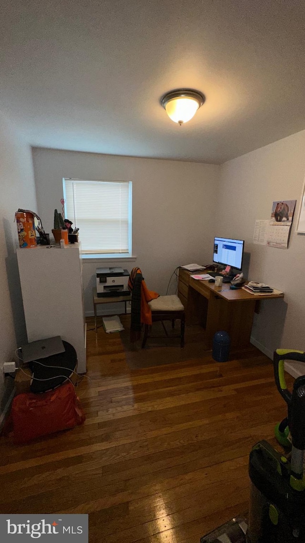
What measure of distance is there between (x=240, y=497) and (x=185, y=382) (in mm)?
914

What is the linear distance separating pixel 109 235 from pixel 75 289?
1607mm

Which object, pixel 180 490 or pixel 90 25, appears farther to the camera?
pixel 180 490

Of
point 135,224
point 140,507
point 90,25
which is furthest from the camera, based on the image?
point 135,224

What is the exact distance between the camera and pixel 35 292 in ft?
6.16

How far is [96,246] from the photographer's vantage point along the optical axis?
3.39 meters

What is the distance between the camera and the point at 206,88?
1.44 m

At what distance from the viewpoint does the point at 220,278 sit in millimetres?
2521

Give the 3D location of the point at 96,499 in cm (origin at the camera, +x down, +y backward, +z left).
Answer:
(128, -124, 31)

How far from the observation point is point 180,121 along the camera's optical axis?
1.66 metres

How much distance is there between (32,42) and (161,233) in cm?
256

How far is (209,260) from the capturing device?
380 cm

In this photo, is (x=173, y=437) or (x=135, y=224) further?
(x=135, y=224)

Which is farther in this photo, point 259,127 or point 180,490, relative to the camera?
point 259,127

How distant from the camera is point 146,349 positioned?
2.65 metres

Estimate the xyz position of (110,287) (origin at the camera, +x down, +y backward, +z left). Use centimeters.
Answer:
(22, -303, 58)

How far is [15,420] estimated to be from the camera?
4.87 feet

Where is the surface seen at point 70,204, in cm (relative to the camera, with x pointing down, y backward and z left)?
(-95, -312, 117)

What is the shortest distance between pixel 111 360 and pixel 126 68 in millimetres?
2465

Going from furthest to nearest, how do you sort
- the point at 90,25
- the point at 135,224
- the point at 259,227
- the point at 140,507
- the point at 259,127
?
the point at 135,224 > the point at 259,227 > the point at 259,127 > the point at 140,507 > the point at 90,25

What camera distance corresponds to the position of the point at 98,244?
3.39 metres

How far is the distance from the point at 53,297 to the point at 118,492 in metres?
1.41

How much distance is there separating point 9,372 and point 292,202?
9.72ft
